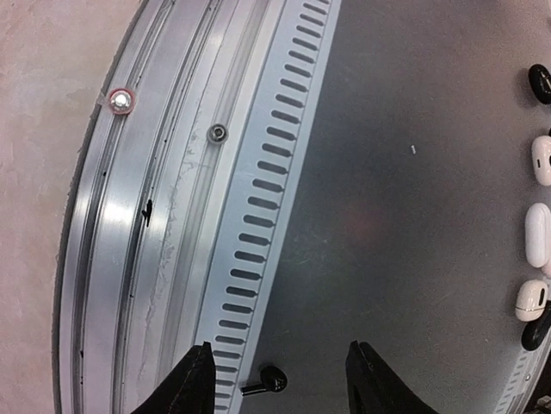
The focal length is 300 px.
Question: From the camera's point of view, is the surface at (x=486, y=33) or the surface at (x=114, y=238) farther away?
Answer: The surface at (x=486, y=33)

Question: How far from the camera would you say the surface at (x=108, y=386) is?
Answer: 156mm

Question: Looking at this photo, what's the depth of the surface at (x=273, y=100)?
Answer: 177mm

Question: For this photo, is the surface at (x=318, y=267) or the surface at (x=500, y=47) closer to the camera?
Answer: The surface at (x=318, y=267)

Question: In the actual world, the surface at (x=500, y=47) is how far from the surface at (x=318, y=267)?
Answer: 306mm

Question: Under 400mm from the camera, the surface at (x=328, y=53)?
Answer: Yes

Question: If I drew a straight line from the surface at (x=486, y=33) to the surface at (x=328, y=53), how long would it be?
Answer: 206mm

